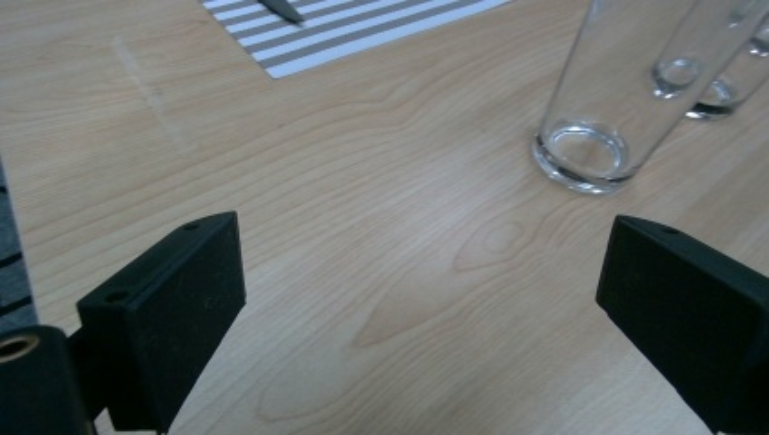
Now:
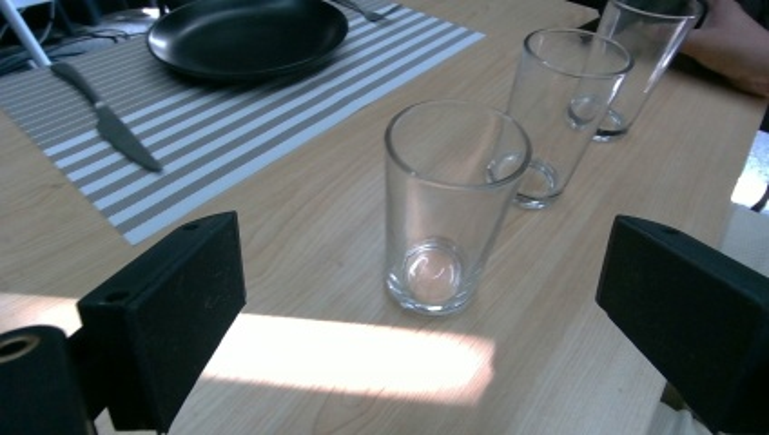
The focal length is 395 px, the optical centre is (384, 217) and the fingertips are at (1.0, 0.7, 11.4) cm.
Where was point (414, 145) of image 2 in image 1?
out of view
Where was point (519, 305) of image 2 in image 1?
[681, 202]
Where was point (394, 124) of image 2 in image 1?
out of view
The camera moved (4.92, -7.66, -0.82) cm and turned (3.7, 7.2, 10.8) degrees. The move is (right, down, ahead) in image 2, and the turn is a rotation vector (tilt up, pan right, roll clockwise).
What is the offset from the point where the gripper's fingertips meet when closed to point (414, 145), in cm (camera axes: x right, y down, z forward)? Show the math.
Same point in image 1: out of view, so can't triangulate
Estimated depth ≈ 20.2 cm
Right of the camera = (x - centre x) * depth / focal length = (414 - 384) * 20.2 / 395 = 1.5 cm
Down from the camera = (y - centre y) * depth / focal length = (145 - 217) * 20.2 / 395 = -3.7 cm
Offset = (right, down, depth) - fingertips = (1.5, -3.7, 20.2) - (1.0, 0.7, 11.4) = (0.5, -4.4, 8.8) cm
Between the fingers? no
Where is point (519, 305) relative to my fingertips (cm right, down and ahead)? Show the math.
Same point in image 1: (681, 202)
Lens distortion: small
Corrected for the turn = (681, 202) rotated by (-3.7, -7.2, -10.8) degrees = (604, 181)
Shift in y = 181 - 305 = -124 px
Pixels from centre = 181 - 217 = -36 px
Depth = (focal length * move down - pixels from centre * move ahead) / shift = (395 * (-7.66) - (-36) * (-0.82)) / (-124) = (-3025.7 - 29.52) / (-124) = -3055.22 / (-124) = 24.6 cm
Right of the camera = (x - centre x) * depth / focal length = (519 - 384) * 24.6 / 395 = 8.4 cm
Down from the camera = (y - centre y) * depth / focal length = (305 - 217) * 24.6 / 395 = 5.5 cm
Offset = (right, down, depth) - fingertips = (8.4, 5.5, 24.6) - (1.0, 0.7, 11.4) = (7.4, 4.8, 13.2) cm
Between the fingers? no
